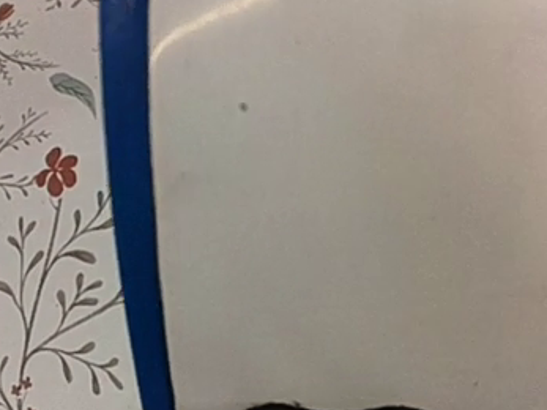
### Please report the distance between the lens and the spot at pixel (90, 379). A rough figure will do.
0.17 meters

### Please report the distance between the lens and the spot at pixel (472, 297). A rough figure will do.
0.07 meters

### Please report the distance between the lens and the spot at pixel (394, 363). A rough figure will do.
0.07 meters

